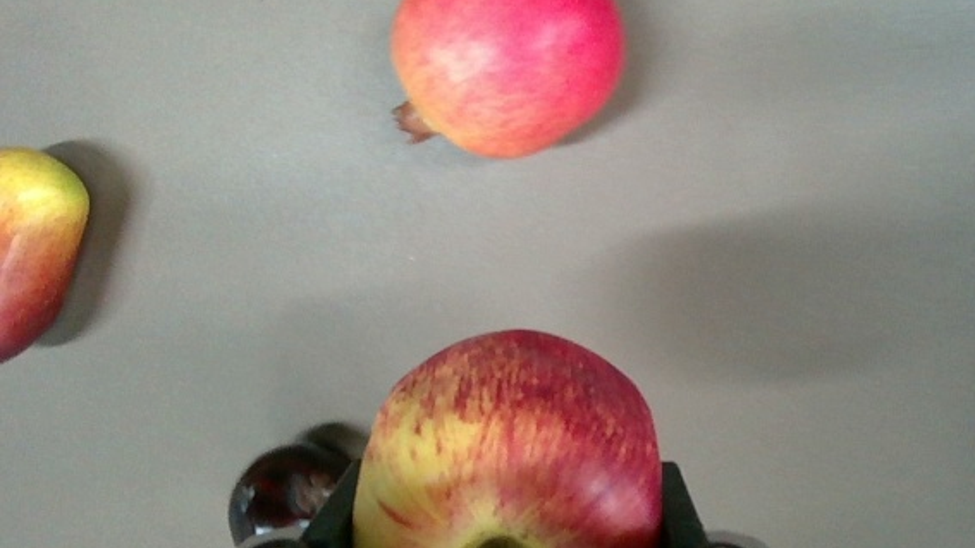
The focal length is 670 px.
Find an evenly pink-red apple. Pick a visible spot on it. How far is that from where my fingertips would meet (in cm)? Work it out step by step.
Where the fingertips would meet: pixel (513, 513), depth ≈ 16.4 cm
Evenly pink-red apple: pixel (508, 43), depth ≈ 20.0 cm
Ahead = object depth - fingertip depth = 20.0 - 16.4 = 3.6 cm
Right of the fingertips ≈ -0.4 cm
Down from the fingertips ≈ -12.8 cm
Distance = √(ahead² + right² + down²) = √(3.6² + (-0.4)² + (-12.8)²) = 13.3 cm
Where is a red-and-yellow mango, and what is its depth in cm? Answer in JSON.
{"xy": [35, 248], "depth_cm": 28.8}
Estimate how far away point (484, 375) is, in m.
0.134
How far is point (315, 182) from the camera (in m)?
0.296
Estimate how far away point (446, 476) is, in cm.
12.0
